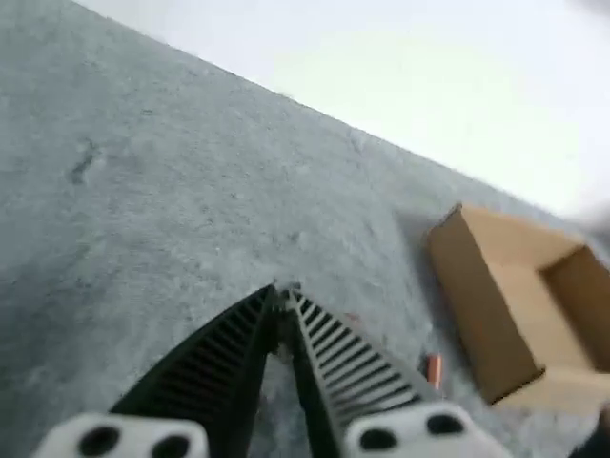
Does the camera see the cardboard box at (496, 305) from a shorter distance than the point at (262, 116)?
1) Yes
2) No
1) Yes
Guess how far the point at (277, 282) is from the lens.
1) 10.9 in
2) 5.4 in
1) 10.9 in
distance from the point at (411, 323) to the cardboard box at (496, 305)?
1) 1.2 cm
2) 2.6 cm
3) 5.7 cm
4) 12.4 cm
3) 5.7 cm
